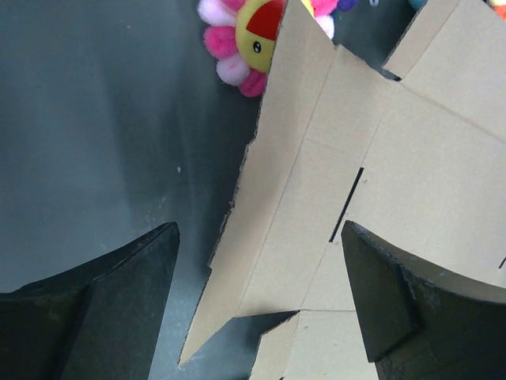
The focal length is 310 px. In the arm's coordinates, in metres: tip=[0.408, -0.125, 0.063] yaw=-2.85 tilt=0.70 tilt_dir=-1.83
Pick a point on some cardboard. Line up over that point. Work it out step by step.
Cardboard: pixel (424, 134)
Spot straight below the gripper: (230, 202)
Error right in the image ≈ 0.154 m
Error up in the image ≈ 0.033 m
Image right, in the arm's axes = (cos(yaw), sin(yaw)) = (cos(-2.85), sin(-2.85)) = (-0.958, -0.287)
Image up, in the arm's axes = (-sin(yaw), cos(yaw)) = (0.287, -0.958)
Move = error right × image right + error up × image up = 0.154 × (-0.958, -0.287) + 0.033 × (0.287, -0.958) = (-0.138, -0.076) m
Target = tip + move = (0.408, -0.125) + (-0.138, -0.076) = (0.270, -0.201) m
Distance to move = √((-0.138)² + (-0.076)²) = 0.158 m
Already lined up (within 0.02 m)? 0.158 ≥ 0.02, so no
